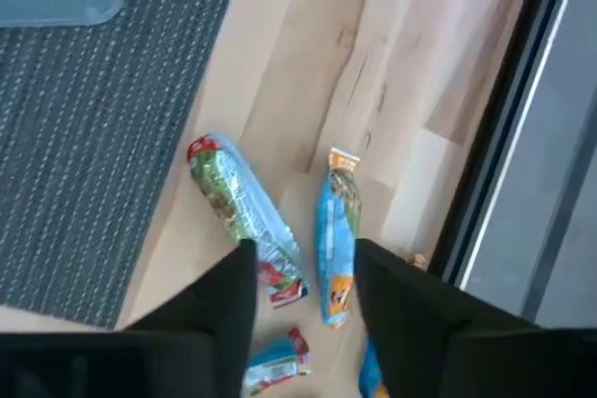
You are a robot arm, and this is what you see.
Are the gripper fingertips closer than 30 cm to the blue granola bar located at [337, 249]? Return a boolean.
true
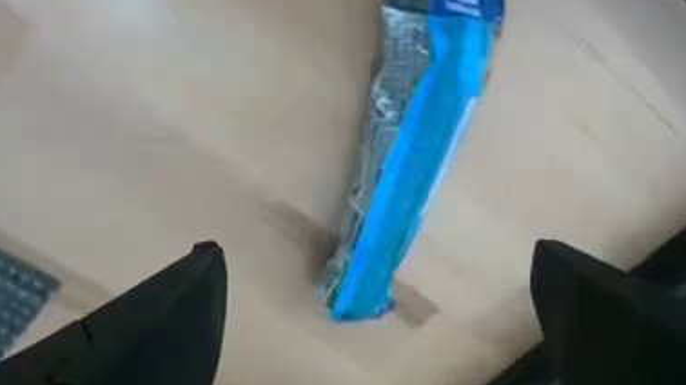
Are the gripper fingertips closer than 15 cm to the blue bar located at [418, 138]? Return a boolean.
true
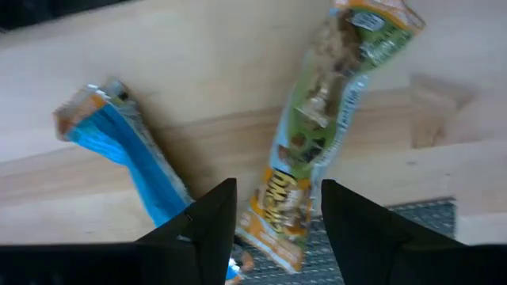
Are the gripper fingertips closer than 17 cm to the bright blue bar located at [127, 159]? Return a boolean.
true
